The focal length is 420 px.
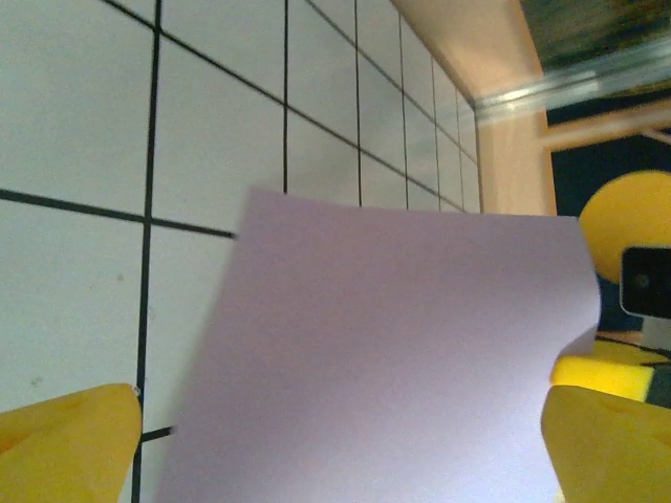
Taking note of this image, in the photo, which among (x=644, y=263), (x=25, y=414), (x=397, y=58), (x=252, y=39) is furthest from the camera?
(x=397, y=58)

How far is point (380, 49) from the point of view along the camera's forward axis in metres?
0.43

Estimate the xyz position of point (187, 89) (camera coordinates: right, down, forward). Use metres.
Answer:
(-0.080, -0.089, 0.224)

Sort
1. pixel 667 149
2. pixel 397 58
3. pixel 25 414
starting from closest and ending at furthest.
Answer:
pixel 25 414 < pixel 397 58 < pixel 667 149

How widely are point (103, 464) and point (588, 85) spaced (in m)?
0.82

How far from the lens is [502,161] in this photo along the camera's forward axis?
0.76 m

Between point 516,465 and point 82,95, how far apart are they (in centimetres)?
25.9

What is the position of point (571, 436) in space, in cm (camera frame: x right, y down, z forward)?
(4.9, 3.7, 8.4)

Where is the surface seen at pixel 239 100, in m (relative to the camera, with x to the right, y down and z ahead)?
(-0.058, -0.096, 0.256)

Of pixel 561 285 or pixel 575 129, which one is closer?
pixel 561 285

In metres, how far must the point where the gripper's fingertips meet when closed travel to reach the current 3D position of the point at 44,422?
0.06

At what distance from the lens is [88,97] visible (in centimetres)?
18.0

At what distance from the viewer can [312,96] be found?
0.32 m

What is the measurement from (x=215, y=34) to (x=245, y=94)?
0.04 meters

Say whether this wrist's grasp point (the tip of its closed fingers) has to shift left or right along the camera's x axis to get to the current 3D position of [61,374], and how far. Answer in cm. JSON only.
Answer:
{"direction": "left", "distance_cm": 10.9}

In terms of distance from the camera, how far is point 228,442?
22.2cm

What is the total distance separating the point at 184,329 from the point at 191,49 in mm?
153

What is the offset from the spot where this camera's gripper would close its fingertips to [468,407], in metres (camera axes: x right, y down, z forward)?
(0.064, 0.040, 0.107)

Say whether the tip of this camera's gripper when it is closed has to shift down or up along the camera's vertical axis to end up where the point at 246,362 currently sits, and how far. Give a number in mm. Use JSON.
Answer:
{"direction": "down", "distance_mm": 29}

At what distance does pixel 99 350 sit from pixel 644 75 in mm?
810

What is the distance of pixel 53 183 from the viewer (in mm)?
166

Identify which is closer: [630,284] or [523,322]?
[523,322]

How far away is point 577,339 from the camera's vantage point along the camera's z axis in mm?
202

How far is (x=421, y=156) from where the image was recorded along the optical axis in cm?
50.3

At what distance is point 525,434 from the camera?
19.6cm

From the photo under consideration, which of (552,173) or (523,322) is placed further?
(552,173)

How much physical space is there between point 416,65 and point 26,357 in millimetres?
505
